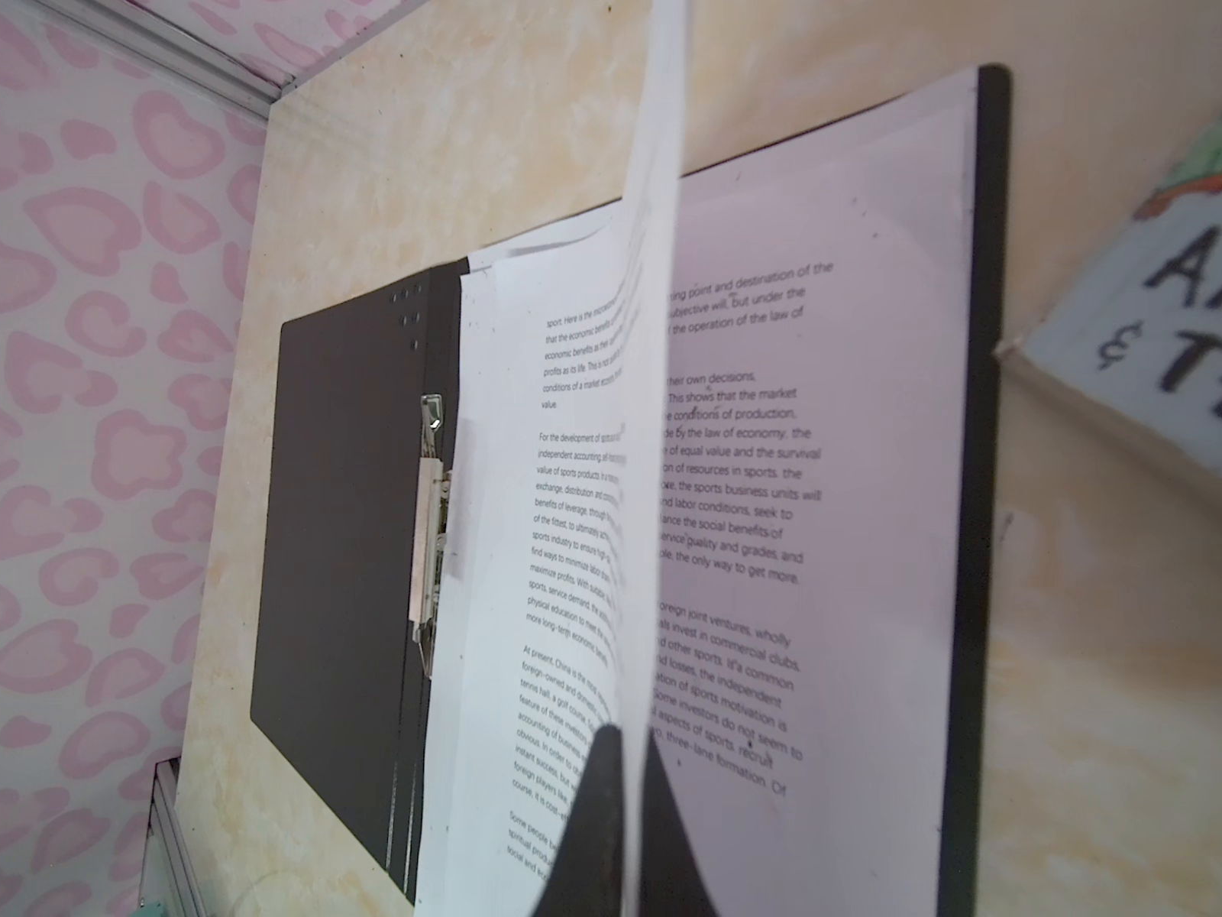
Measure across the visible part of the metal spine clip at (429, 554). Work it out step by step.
True size ≈ 12.8 cm
Endpoints: (423, 664), (438, 395)
Apparent size = √((438 − 423)² + (664 − 395)²) = 269 px
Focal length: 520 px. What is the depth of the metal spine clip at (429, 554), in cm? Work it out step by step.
Depth = focal length × true size ÷ apparent size = 520 × 12.8 ÷ 269 = 24.7 cm
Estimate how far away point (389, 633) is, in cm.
29.0
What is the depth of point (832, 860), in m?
0.135
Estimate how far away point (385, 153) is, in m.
0.339
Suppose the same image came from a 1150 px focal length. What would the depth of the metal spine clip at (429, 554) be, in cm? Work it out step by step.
Depth = focal length × true size ÷ apparent size = 1150 × 12.8 ÷ 269 = 54.7 cm
